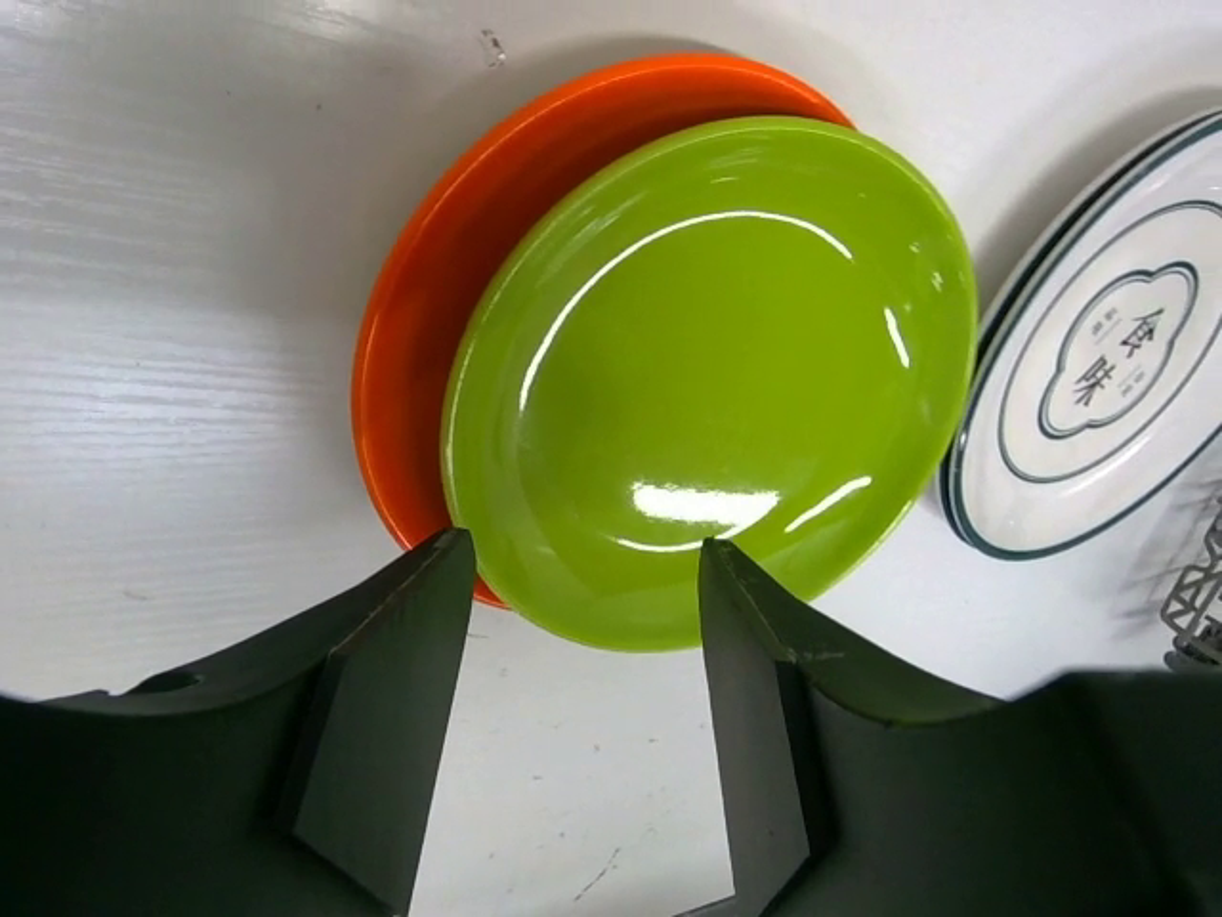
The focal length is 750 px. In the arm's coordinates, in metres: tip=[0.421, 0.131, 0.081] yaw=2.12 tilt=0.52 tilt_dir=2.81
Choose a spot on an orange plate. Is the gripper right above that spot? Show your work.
Orange plate: at (608, 113)
Spot straight below the gripper: (509, 439)
Gap right in the image ≈ 0.022 m
Gap up in the image ≈ 0.074 m
Image right, in the arm's axes = (cos(yaw), sin(yaw)) = (cos(2.12), sin(2.12)) = (-0.522, 0.853)
Image up, in the arm's axes = (-sin(yaw), cos(yaw)) = (-0.853, -0.522)
Move = gap right × image right + gap up × image up = 0.022 × (-0.522, 0.853) + 0.074 × (-0.853, -0.522) = (-0.075, -0.020) m
Goal = tip + move = (0.421, 0.131) + (-0.075, -0.020) = (0.346, 0.111) m
Distance to move = √((-0.075)² + (-0.020)²) = 0.078 m
Lined up (within 0.02 m)? 0.078 ≥ 0.02, so no
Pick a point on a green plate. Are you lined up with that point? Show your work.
Green plate: at (722, 348)
Spot straight below the gripper: (509, 439)
Gap right in the image ≈ 0.063 m
Gap up in the image ≈ 0.012 m
Image right, in the arm's axes = (cos(yaw), sin(yaw)) = (cos(2.12), sin(2.12)) = (-0.522, 0.853)
Image up, in the arm's axes = (-sin(yaw), cos(yaw)) = (-0.853, -0.522)
Move = gap right × image right + gap up × image up = 0.063 × (-0.522, 0.853) + 0.012 × (-0.853, -0.522) = (-0.043, 0.047) m
Goal = tip + move = (0.421, 0.131) + (-0.043, 0.047) = (0.378, 0.178) m
Distance to move = √((-0.043)² + 0.047²) = 0.064 m
Lined up (within 0.02 m)? 0.064 ≥ 0.02, so no
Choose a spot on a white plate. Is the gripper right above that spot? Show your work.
White plate: at (1096, 402)
Spot straight below the gripper: (509, 439)
Gap right in the image ≈ 0.247 m
Gap up in the image ≈ -0.043 m (measured in the arm's xy plane; from this camera angle, the point appears above the landing spot)
Image right, in the arm's axes = (cos(yaw), sin(yaw)) = (cos(2.12), sin(2.12)) = (-0.522, 0.853)
Image up, in the arm's axes = (-sin(yaw), cos(yaw)) = (-0.853, -0.522)
Move = gap right × image right + gap up × image up = 0.247 × (-0.522, 0.853) + (-0.043) × (-0.853, -0.522) = (-0.092, 0.233) m
Goal = tip + move = (0.421, 0.131) + (-0.092, 0.233) = (0.329, 0.364) m
Distance to move = √((-0.092)² + 0.233²) = 0.251 m
Lined up (within 0.02 m)? 0.251 ≥ 0.02, so no
